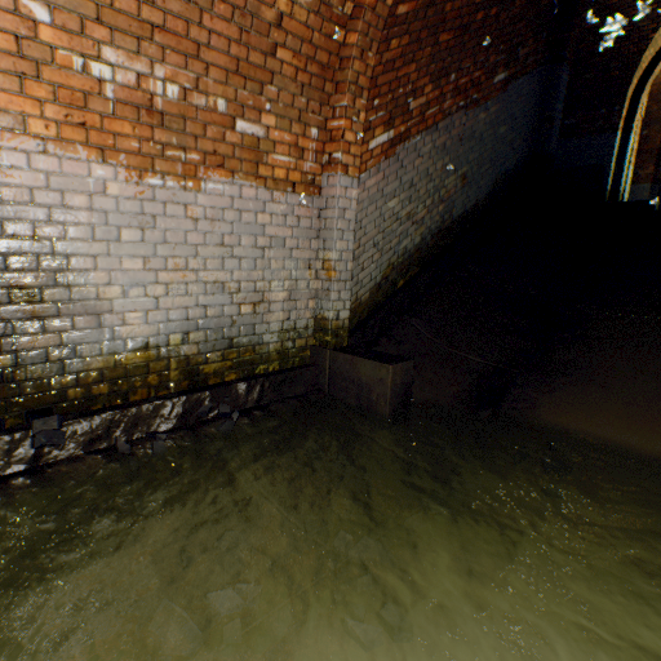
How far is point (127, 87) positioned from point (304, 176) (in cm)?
154

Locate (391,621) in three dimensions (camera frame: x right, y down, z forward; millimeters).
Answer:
(287, 1399, 1978)

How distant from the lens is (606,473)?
10.1 ft

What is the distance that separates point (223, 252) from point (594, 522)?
3159 mm

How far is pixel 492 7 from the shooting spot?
5.15m

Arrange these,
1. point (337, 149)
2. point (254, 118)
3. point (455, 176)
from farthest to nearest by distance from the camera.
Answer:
1. point (455, 176)
2. point (337, 149)
3. point (254, 118)

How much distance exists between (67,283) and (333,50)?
278 cm

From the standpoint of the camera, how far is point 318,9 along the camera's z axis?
10.5 ft

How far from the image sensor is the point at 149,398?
2893mm

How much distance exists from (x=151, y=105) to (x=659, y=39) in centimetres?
1186

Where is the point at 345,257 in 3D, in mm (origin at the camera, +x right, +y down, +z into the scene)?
(121, -674, 3881)

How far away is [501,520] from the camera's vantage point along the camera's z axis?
2.94 meters

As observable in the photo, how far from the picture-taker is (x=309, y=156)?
3.61 meters

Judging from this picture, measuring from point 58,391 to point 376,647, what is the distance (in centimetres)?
228

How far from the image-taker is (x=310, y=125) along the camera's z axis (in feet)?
11.6

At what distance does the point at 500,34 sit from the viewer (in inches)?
219

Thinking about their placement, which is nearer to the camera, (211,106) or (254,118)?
(211,106)

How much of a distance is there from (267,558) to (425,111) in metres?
4.68

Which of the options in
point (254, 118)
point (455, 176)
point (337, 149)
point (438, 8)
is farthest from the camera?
point (455, 176)

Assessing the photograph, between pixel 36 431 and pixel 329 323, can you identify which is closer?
pixel 36 431

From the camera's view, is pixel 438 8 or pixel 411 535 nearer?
pixel 411 535

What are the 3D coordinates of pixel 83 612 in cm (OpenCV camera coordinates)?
(-112, 128, 175)

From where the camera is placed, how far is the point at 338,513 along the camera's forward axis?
2.66 meters
